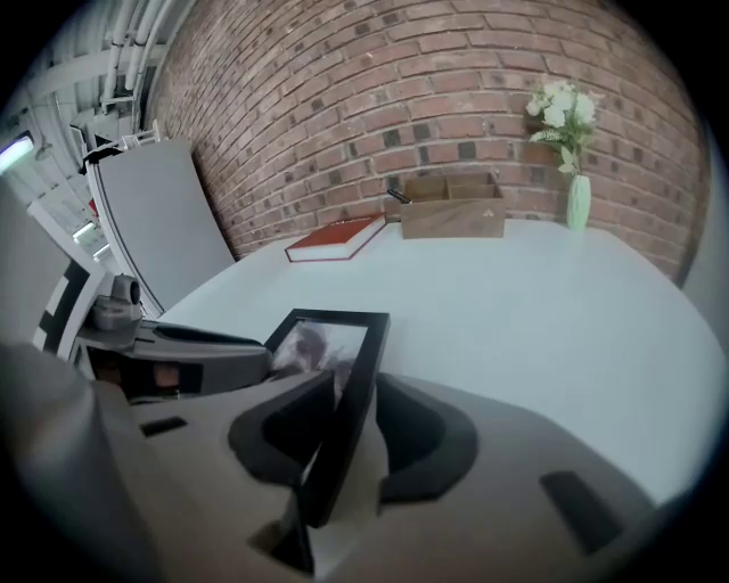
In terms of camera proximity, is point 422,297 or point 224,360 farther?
point 422,297

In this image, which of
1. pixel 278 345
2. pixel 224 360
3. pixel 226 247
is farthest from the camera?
pixel 226 247

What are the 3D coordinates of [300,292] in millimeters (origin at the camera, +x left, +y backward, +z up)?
(89, -264, -2)

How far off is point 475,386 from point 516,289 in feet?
0.426

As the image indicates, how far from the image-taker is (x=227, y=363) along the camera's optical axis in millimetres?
88

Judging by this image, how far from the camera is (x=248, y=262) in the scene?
529 millimetres

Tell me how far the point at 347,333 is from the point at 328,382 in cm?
5.0

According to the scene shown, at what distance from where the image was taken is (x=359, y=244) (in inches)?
13.34

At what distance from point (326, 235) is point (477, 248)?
0.311 metres

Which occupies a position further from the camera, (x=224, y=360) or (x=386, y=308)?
(x=386, y=308)

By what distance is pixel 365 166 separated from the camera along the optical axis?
0.414 m

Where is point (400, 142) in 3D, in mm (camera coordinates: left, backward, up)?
(-109, -342, 369)

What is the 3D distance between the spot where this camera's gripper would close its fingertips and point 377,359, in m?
0.029

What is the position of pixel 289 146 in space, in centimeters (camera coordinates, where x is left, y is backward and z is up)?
(22.0, -44.5, 47.7)

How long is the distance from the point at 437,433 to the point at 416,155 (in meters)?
0.503

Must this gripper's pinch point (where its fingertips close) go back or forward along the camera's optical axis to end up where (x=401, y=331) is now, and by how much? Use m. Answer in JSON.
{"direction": "forward", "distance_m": 0.047}

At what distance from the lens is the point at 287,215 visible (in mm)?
624

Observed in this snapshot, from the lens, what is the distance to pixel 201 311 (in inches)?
12.31

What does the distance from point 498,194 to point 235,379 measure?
0.429m

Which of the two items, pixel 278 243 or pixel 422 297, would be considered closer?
pixel 422 297

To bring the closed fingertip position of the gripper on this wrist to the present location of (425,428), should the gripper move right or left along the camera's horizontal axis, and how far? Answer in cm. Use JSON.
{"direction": "right", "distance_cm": 3.8}

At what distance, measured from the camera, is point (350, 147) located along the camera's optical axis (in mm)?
393

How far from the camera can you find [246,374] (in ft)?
0.338

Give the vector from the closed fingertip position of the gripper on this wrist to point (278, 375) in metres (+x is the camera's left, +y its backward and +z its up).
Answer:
(0.060, -0.024, -0.019)

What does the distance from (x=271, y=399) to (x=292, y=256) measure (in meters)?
0.354

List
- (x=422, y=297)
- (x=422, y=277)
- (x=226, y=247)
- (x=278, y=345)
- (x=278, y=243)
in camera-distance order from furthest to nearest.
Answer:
(x=226, y=247) > (x=278, y=243) > (x=422, y=277) > (x=422, y=297) > (x=278, y=345)

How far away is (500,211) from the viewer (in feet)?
0.737
